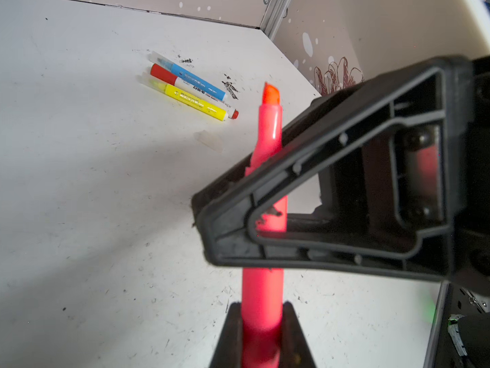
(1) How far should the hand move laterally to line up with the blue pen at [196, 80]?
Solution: 10 centimeters left.
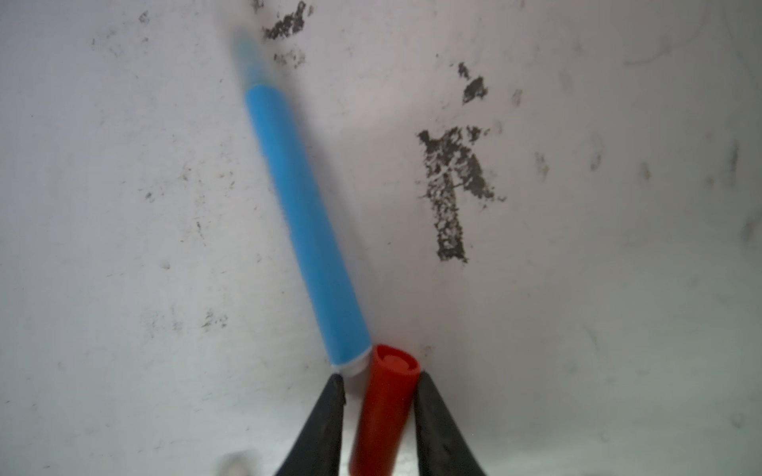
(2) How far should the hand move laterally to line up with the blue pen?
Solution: 3 centimeters left.
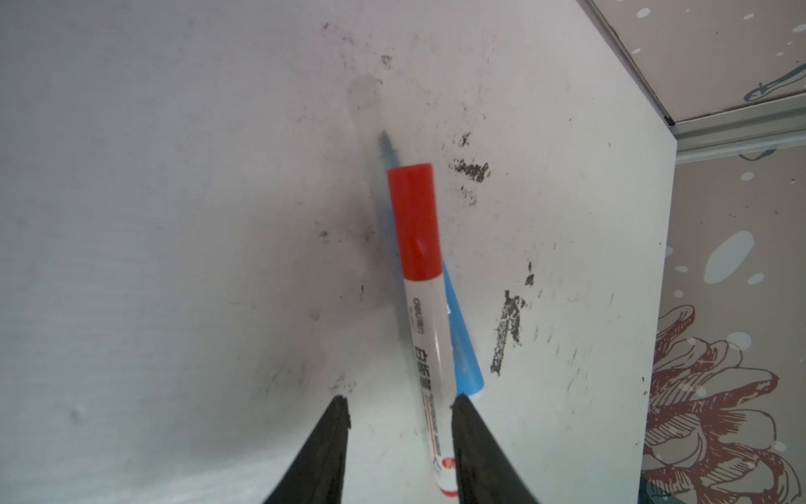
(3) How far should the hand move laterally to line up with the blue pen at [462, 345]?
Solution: 3 centimeters right.
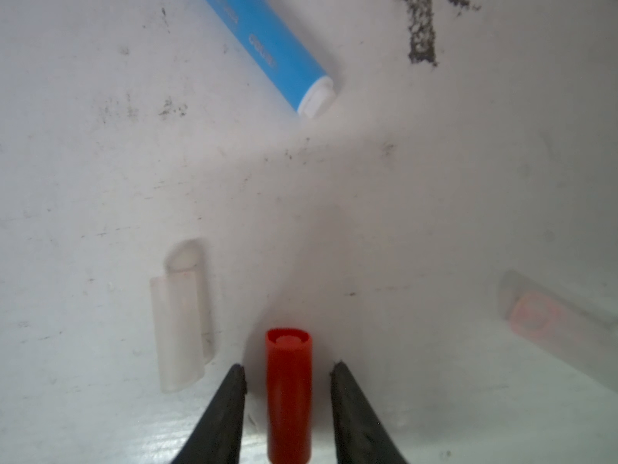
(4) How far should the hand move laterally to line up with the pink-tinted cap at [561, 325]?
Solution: 10 centimeters right.
